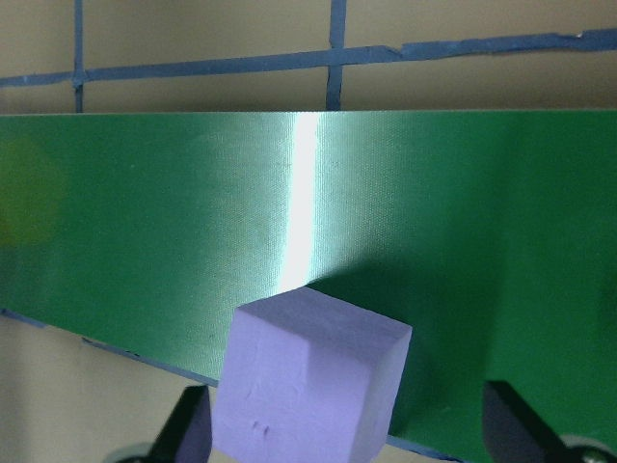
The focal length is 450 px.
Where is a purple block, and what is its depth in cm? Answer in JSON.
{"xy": [309, 381], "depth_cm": 15.6}
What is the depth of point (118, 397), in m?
0.409
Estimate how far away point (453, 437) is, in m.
0.194
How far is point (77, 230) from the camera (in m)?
0.299
